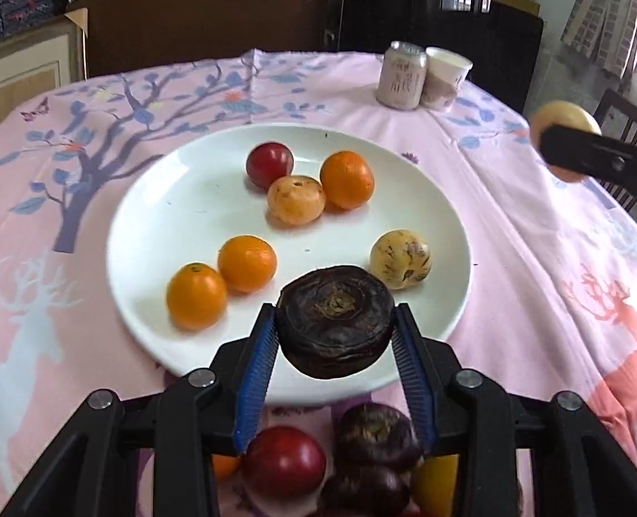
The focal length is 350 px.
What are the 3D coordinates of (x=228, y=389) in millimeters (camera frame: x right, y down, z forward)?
(-22, 33, 79)

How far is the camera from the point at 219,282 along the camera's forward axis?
0.190 meters

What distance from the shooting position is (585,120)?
0.352 ft

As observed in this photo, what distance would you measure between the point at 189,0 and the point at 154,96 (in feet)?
2.356

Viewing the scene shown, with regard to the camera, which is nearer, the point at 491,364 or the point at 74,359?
the point at 74,359

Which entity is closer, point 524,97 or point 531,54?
point 531,54

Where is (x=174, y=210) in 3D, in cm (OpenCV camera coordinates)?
(-11.6, -3.7, 25.8)

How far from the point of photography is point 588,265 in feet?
0.901

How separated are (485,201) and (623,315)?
0.637 ft

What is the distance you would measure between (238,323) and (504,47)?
1534 millimetres

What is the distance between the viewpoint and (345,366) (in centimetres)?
10.8

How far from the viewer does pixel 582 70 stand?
1024 millimetres

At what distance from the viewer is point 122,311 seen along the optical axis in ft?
0.559

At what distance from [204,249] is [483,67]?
1.422 metres

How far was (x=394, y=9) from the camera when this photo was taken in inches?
36.58

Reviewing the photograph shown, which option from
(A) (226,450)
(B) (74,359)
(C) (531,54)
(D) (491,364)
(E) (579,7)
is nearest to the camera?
(A) (226,450)

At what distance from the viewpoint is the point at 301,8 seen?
36.89 inches
